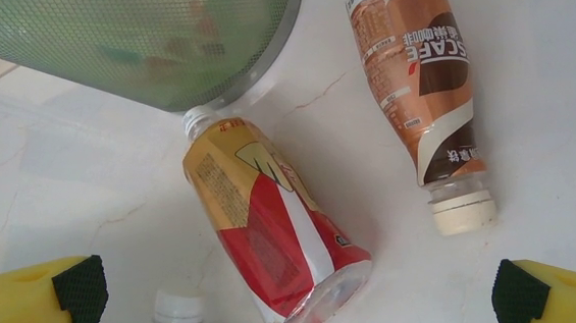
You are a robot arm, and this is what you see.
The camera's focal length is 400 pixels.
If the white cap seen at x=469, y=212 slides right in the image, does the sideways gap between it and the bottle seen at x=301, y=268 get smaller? no
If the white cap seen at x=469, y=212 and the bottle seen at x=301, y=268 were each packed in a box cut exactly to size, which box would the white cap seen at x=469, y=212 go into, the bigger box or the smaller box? the smaller box
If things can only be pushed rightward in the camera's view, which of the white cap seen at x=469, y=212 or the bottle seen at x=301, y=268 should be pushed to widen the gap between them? the white cap
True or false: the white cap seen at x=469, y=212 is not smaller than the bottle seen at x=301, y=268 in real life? false
